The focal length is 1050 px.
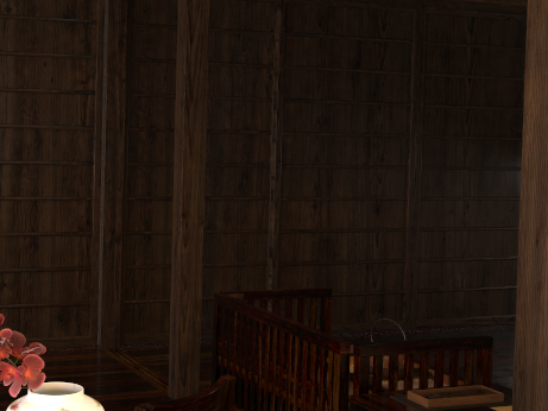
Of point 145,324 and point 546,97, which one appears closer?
point 546,97

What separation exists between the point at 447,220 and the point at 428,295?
0.48m

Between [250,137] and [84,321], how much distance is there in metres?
1.42

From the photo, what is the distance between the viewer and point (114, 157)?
568cm

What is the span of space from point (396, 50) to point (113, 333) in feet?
7.92

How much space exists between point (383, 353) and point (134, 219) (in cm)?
251

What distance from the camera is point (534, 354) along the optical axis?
2.58m

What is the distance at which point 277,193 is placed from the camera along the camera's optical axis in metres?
6.15

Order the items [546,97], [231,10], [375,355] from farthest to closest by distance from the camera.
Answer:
[231,10]
[375,355]
[546,97]

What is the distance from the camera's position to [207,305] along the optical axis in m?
6.08

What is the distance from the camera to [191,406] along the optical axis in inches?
109

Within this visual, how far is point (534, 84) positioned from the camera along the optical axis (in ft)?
8.42

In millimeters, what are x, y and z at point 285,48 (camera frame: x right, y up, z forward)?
(68, 916, 6122)

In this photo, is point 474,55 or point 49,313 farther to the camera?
point 474,55

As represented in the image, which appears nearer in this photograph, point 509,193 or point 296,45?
point 296,45

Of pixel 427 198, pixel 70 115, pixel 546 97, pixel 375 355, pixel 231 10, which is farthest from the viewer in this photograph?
pixel 427 198

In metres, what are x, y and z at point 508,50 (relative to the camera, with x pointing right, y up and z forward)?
(1.49, 0.99, 6.82)

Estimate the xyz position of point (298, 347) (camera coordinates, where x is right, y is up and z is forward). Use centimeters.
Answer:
(9, -52, 393)

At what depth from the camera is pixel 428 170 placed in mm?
6623

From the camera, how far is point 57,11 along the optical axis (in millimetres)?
5552

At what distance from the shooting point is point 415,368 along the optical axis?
4282mm

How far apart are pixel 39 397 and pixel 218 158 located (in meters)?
4.16

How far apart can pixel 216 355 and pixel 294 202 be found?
1801 millimetres
